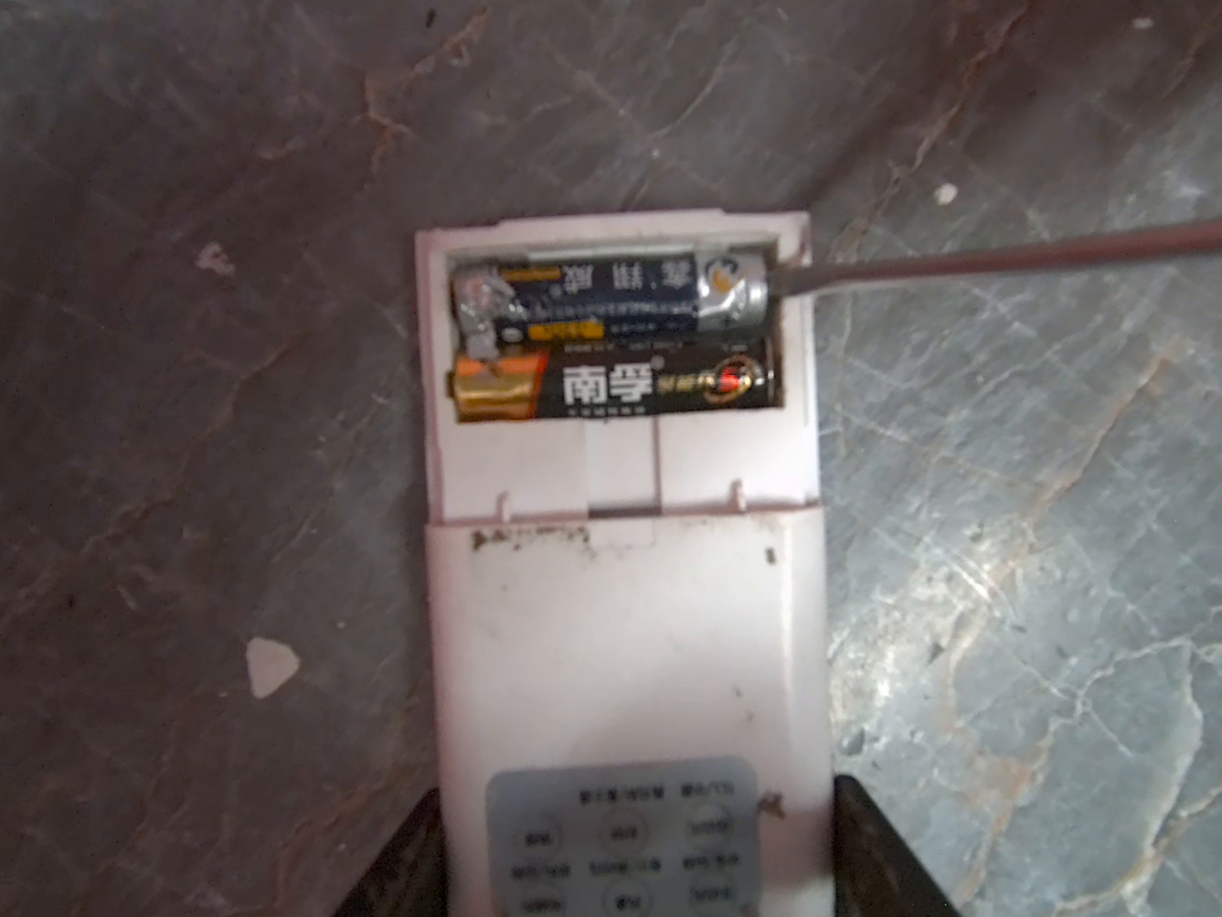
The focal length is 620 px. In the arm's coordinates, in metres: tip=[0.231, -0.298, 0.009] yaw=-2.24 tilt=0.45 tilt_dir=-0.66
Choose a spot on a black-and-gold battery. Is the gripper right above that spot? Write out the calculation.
Black-and-gold battery: pixel (623, 385)
Spot straight below the gripper: (633, 822)
Gap right in the picture ≈ -0.001 m
Gap up in the picture ≈ 0.061 m
Picture right, in the arm's axes = (cos(yaw), sin(yaw)) = (cos(-2.24), sin(-2.24)) = (-0.620, -0.784)
Picture up, in the arm's axes = (-sin(yaw), cos(yaw)) = (0.784, -0.620)
Move = gap right × picture right + gap up × picture up = -0.001 × (-0.620, -0.784) + 0.061 × (0.784, -0.620) = (0.048, -0.037) m
Goal = tip + move = (0.231, -0.298) + (0.048, -0.037) = (0.279, -0.335) m
Distance to move = √(0.048² + (-0.037)²) = 0.061 m
Lined up (within 0.02 m)? 0.061 ≥ 0.02, so no
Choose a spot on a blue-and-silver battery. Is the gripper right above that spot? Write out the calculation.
Blue-and-silver battery: pixel (602, 296)
Spot straight below the gripper: (633, 822)
Gap right in the picture ≈ -0.004 m
Gap up in the picture ≈ 0.072 m
Picture right, in the arm's axes = (cos(yaw), sin(yaw)) = (cos(-2.24), sin(-2.24)) = (-0.620, -0.784)
Picture up, in the arm's axes = (-sin(yaw), cos(yaw)) = (0.784, -0.620)
Move = gap right × picture right + gap up × picture up = -0.004 × (-0.620, -0.784) + 0.072 × (0.784, -0.620) = (0.059, -0.042) m
Goal = tip + move = (0.231, -0.298) + (0.059, -0.042) = (0.290, -0.340) m
Distance to move = √(0.059² + (-0.042)²) = 0.072 m
Lined up (within 0.02 m)? 0.072 ≥ 0.02, so no
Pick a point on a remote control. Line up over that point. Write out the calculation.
Remote control: pixel (623, 644)
Spot straight below the gripper: (633, 822)
Gap right in the picture ≈ -0.002 m
Gap up in the picture ≈ 0.029 m
Picture right, in the arm's axes = (cos(yaw), sin(yaw)) = (cos(-2.24), sin(-2.24)) = (-0.620, -0.784)
Picture up, in the arm's axes = (-sin(yaw), cos(yaw)) = (0.784, -0.620)
Move = gap right × picture right + gap up × picture up = -0.002 × (-0.620, -0.784) + 0.029 × (0.784, -0.620) = (0.024, -0.016) m
Goal = tip + move = (0.231, -0.298) + (0.024, -0.016) = (0.255, -0.314) m
Distance to move = √(0.024² + (-0.016)²) = 0.029 m
Lined up to begin with (within 0.02 m)? 0.029 ≥ 0.02, so no
